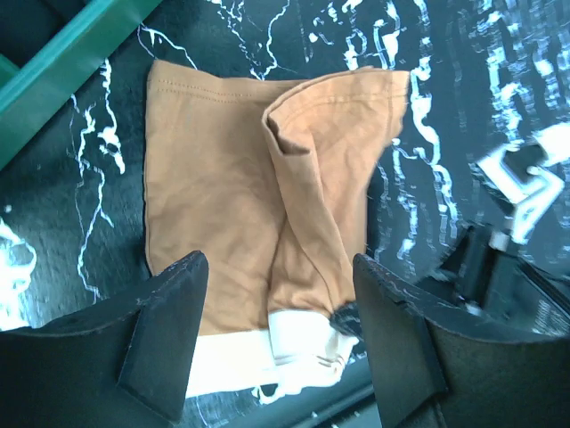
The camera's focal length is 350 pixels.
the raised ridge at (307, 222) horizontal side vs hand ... right
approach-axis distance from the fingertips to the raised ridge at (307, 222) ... 3 inches
